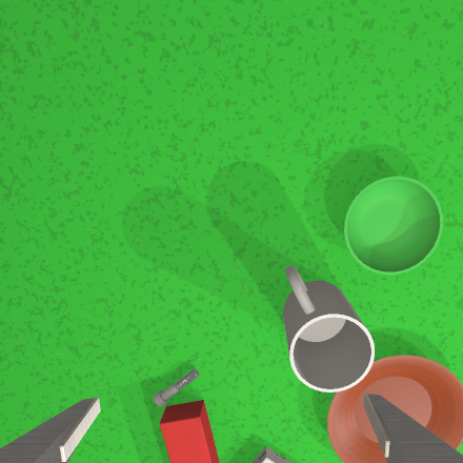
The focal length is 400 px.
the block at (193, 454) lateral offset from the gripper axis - left: 2.7 in
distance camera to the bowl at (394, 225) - 16.4 in
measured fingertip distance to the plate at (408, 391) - 15.9 in
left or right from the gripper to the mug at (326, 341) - right
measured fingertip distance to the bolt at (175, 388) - 14.2 in
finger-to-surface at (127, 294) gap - 13.8 in
